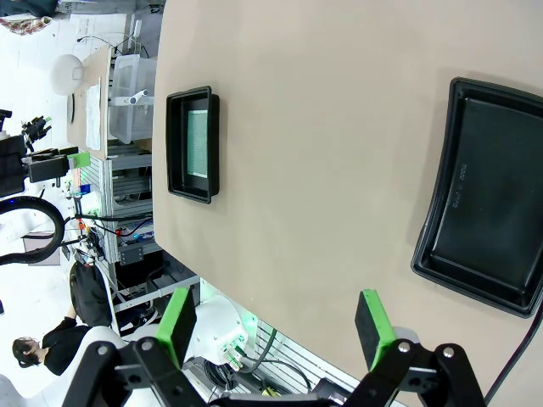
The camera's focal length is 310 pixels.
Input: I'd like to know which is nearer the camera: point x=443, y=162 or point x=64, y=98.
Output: Between point x=64, y=98 and point x=443, y=162, the nearer to the camera turns out to be point x=443, y=162.
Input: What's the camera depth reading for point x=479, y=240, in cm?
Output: From where the picture was taken, point x=479, y=240 is about 24.8 centimeters away.
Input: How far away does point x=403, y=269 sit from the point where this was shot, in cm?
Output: Point x=403, y=269 is at a depth of 31.3 centimeters.
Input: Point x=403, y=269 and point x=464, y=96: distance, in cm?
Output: The distance of point x=403, y=269 from point x=464, y=96 is about 19.4 centimeters.
